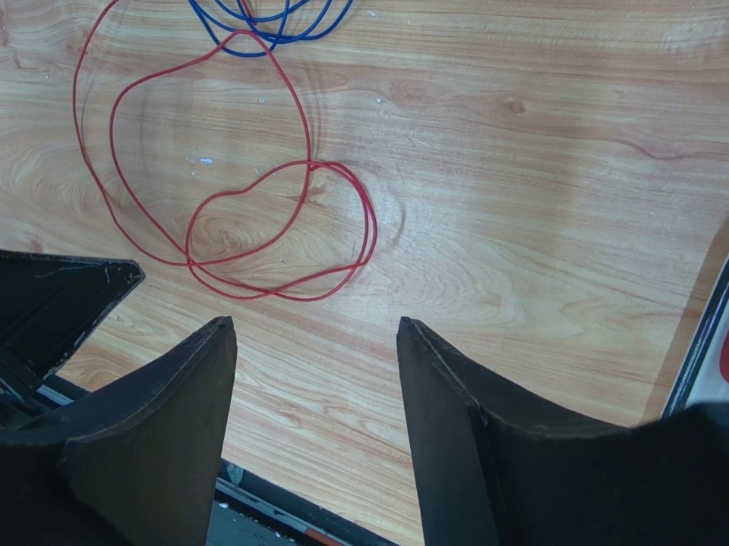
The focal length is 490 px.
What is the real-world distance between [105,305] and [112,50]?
17.6cm

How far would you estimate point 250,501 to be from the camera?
36.4cm

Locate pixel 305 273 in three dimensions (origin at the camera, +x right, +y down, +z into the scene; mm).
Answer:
(-35, 0, 285)

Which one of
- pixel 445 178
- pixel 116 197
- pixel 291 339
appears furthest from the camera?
pixel 116 197

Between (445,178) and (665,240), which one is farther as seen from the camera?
(445,178)

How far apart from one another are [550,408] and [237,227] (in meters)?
0.24

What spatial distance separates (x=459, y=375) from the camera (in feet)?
0.32

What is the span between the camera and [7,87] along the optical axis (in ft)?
1.14

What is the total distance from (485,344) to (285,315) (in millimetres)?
118

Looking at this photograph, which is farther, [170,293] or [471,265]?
[170,293]

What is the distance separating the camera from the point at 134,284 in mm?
250

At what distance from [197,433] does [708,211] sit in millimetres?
210

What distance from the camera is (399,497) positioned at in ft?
0.98

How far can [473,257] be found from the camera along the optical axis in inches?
9.69

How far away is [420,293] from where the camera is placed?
0.856ft

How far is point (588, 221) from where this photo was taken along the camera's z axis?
223 millimetres

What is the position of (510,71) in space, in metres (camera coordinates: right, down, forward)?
(0.063, -0.088, 0.220)
